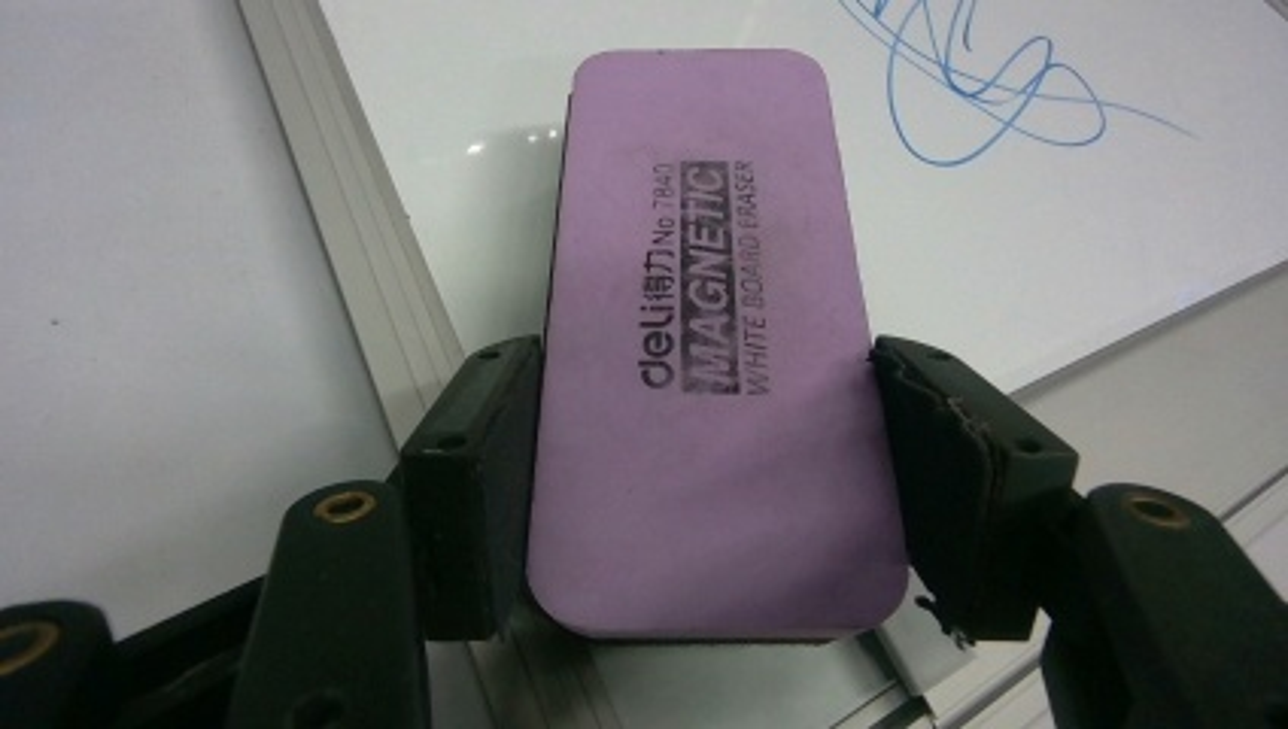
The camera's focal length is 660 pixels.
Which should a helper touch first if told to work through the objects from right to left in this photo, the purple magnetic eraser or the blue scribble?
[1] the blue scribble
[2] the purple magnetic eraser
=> [1]
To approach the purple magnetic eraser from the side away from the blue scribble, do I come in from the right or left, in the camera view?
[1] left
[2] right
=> [1]
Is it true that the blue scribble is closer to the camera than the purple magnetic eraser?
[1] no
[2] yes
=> [1]
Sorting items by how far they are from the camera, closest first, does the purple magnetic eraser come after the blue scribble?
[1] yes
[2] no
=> [2]
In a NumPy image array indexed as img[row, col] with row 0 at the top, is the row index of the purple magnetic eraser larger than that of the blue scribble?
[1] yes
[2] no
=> [1]
